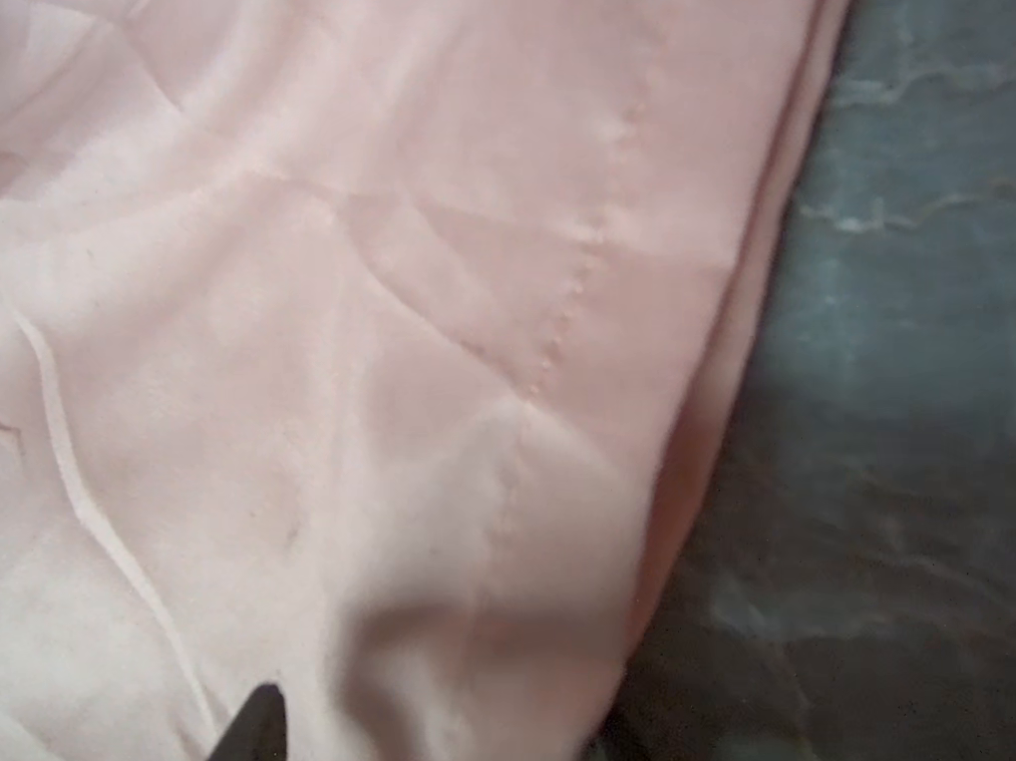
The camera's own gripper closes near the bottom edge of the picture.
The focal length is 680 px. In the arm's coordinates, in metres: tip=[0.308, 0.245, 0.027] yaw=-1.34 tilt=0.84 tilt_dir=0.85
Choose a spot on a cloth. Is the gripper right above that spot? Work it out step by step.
Cloth: at (257, 382)
Where the gripper would land: (407, 728)
Error right in the picture ~ -0.031 m
Error up in the picture ~ 0.047 m
Picture right, in the arm's axes = (cos(yaw), sin(yaw)) = (cos(-1.34), sin(-1.34)) = (0.229, -0.973)
Picture up, in the arm's axes = (-sin(yaw), cos(yaw)) = (0.973, 0.229)
Move = error right * picture right + error up * picture up = -0.031 * (0.229, -0.973) + 0.047 * (0.973, 0.229) = (0.039, 0.041) m
Goal = tip + move = (0.308, 0.245) + (0.039, 0.041) = (0.347, 0.286) m
Length of the move = sqrt(0.039**2 + 0.041**2) = 0.057 m
Lined up (within 0.02 m)? 0.057 >= 0.02, so no
